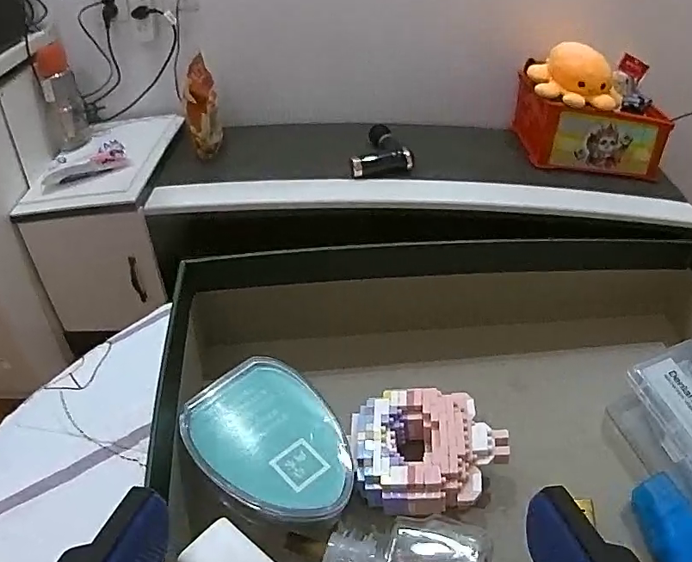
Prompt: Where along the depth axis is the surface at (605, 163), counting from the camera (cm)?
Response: 108.6 centimeters

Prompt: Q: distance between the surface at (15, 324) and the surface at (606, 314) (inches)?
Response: 42.7 inches

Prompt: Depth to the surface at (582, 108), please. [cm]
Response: 99.8 centimeters

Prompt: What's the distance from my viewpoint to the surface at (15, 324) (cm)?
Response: 96.0 centimeters

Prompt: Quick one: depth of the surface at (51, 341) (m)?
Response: 1.101 meters

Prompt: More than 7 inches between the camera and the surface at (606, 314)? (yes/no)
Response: yes

